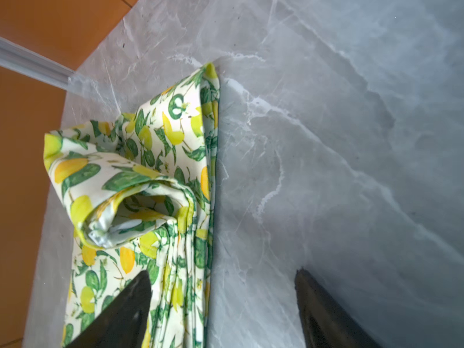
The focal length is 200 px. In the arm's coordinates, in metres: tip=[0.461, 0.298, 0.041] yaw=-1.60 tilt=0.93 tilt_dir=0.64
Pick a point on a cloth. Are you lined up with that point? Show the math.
Cloth: pixel (131, 170)
Spot straight below the gripper: (253, 270)
Gap right in the image ≈ -0.054 m
Gap up in the image ≈ 0.054 m
Image right, in the arm's axes = (cos(yaw), sin(yaw)) = (cos(-1.60), sin(-1.60)) = (-0.029, -1.000)
Image up, in the arm's axes = (-sin(yaw), cos(yaw)) = (1.000, -0.029)
Move = gap right × image right + gap up × image up = -0.054 × (-0.029, -1.000) + 0.054 × (1.000, -0.029) = (0.056, 0.052) m
New position = tip + move = (0.461, 0.298) + (0.056, 0.052) = (0.517, 0.350) m
Length of the move = √(0.056² + 0.052²) = 0.076 m
Lined up (within 0.02 m)? 0.076 ≥ 0.02, so no
